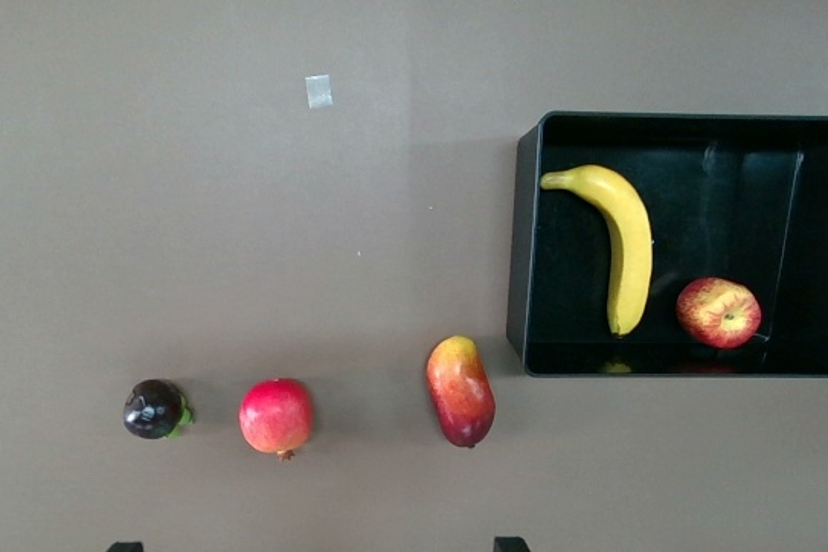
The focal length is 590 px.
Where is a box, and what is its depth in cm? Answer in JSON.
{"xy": [740, 192], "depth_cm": 62.6}
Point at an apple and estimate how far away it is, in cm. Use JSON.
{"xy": [718, 311], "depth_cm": 59.2}
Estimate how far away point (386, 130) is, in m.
0.604
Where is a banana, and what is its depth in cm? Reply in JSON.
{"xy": [596, 185], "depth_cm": 58.3}
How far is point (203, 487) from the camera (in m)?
0.683
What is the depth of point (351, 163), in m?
0.611
